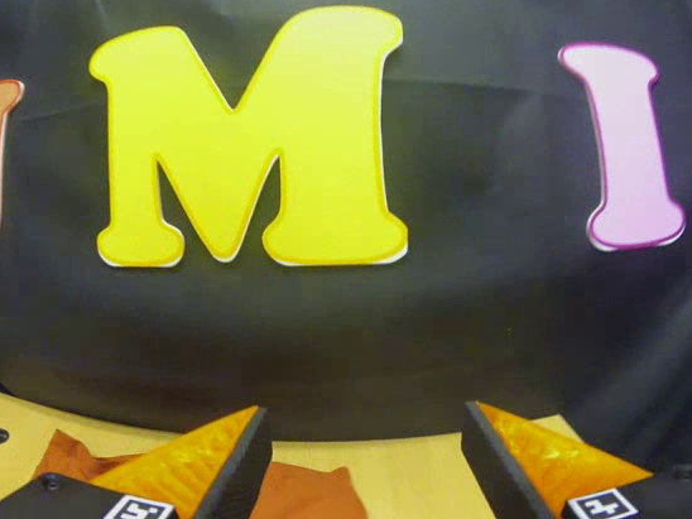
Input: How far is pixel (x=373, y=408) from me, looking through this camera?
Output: The estimated depth of pixel (x=373, y=408) from the camera is 54.7 cm.
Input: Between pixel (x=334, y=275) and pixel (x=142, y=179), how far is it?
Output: Measured point to point, pixel (x=142, y=179) and pixel (x=334, y=275) are 24.6 cm apart.
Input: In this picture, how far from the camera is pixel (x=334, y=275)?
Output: The estimated depth of pixel (x=334, y=275) from the camera is 43.6 cm.
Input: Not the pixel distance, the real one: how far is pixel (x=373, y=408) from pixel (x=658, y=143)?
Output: From pixel (x=373, y=408) to pixel (x=658, y=143) it is 58.1 cm.
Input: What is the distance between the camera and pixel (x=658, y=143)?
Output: Looking through the camera, pixel (x=658, y=143) is about 40.7 cm away.
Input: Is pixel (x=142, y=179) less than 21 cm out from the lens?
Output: no
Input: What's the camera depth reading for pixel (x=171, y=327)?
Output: The distance between the camera and pixel (x=171, y=327) comes out to 45.7 cm.
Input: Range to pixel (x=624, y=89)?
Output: The depth of pixel (x=624, y=89) is 39.8 cm.
